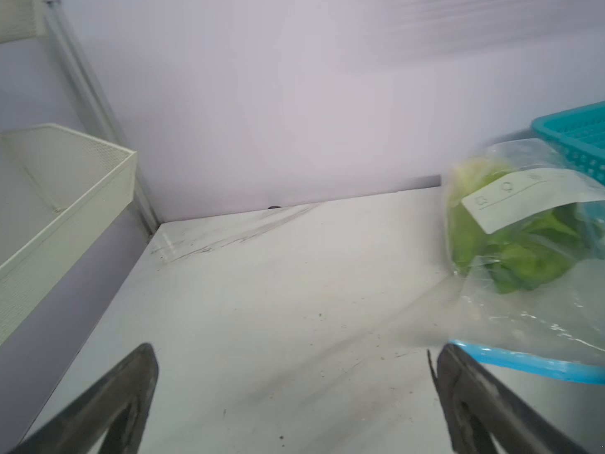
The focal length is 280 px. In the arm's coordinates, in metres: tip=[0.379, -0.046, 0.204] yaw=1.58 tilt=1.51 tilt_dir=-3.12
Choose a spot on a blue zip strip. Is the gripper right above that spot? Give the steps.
Blue zip strip: pixel (569, 371)
Going straight down, the gripper lands: below the picture
Error right in the picture ≈ 0.171 m
Error up in the picture ≈ 0.055 m
Picture right, in the arm's axes = (cos(yaw), sin(yaw)) = (cos(1.58), sin(1.58)) = (-0.009, 1.000)
Picture up, in the arm's axes = (-sin(yaw), cos(yaw)) = (-1.000, -0.009)
Move = error right · picture right + error up · picture up = 0.171 · (-0.009, 1.000) + 0.055 · (-1.000, -0.009) = (-0.057, 0.171) m
New position = tip + move = (0.379, -0.046) + (-0.057, 0.171) = (0.322, 0.125) m
Length of the move = √((-0.057)² + 0.171²) = 0.180 m
Lined up (within 0.02 m)? 0.180 ≥ 0.02, so no
